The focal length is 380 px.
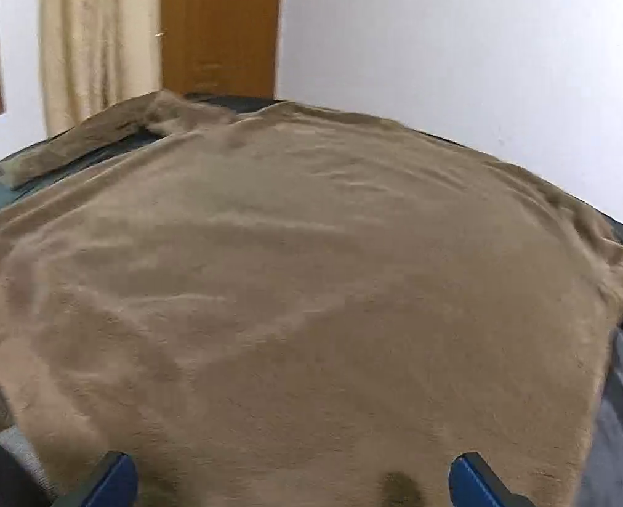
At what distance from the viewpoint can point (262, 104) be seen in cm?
68.4

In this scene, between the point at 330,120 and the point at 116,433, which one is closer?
the point at 116,433

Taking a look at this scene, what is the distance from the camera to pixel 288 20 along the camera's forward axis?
1.72 meters

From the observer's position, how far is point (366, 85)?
1.68m

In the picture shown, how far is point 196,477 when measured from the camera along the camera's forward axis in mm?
111

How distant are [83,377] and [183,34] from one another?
157.5cm

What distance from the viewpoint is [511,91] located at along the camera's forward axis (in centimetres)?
133.6

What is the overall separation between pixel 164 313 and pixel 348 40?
1.82m

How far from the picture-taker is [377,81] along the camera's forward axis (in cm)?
164.7

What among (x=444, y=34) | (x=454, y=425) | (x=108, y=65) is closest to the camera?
(x=454, y=425)

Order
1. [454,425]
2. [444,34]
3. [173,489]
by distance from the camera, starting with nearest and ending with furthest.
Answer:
1. [173,489]
2. [454,425]
3. [444,34]

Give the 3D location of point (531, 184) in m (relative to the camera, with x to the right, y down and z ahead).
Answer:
(0.283, -0.105, 0.430)

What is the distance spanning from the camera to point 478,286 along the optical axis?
0.762 ft

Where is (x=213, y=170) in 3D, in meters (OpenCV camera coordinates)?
(-0.087, -0.078, 0.333)

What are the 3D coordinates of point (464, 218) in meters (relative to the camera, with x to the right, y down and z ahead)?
(0.132, -0.035, 0.313)

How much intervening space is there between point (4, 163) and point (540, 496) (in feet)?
1.95

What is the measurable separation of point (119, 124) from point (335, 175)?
0.32m

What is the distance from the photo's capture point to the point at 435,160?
1.406ft

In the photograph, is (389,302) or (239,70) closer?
(389,302)

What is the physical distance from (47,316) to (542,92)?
1.71 meters

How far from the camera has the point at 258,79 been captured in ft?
5.96

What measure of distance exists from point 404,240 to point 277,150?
0.19 metres
